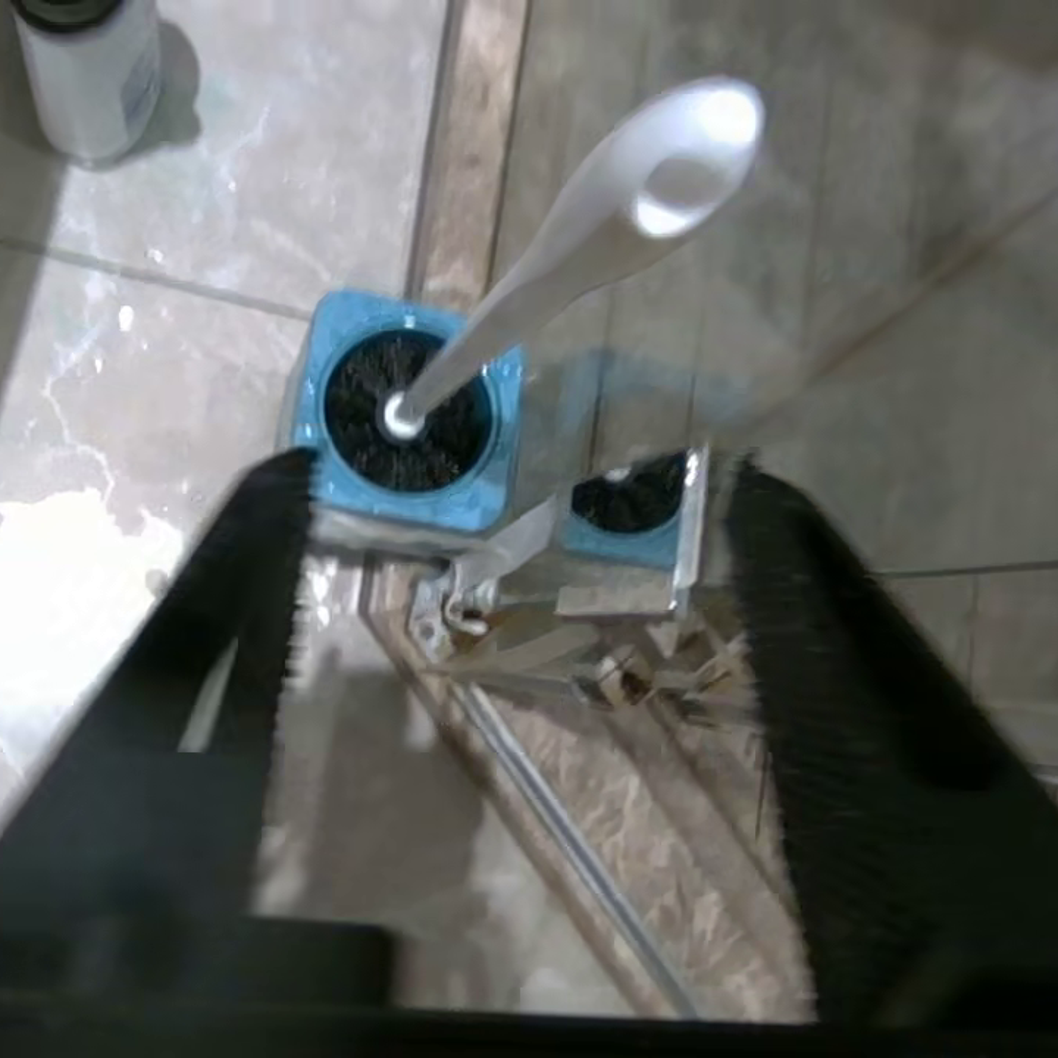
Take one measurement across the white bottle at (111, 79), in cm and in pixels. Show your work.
Real span ≈ 7.3 cm
Opposite edges: (31, 83), (159, 77)
Apparent span = √((159 - 31)² + (83 - 77)²) = 128 px
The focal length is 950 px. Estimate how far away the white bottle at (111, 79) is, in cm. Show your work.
Distance = focal length × real span / apparent span = 950 × 7.3 / 128 = 54.2 cm
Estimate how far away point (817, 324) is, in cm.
68.9
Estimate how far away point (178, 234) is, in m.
0.58
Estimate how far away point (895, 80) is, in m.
0.74
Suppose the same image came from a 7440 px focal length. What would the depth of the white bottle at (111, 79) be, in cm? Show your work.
Distance = focal length × real span / apparent span = 7440 × 7.3 / 128 = 424.3 cm
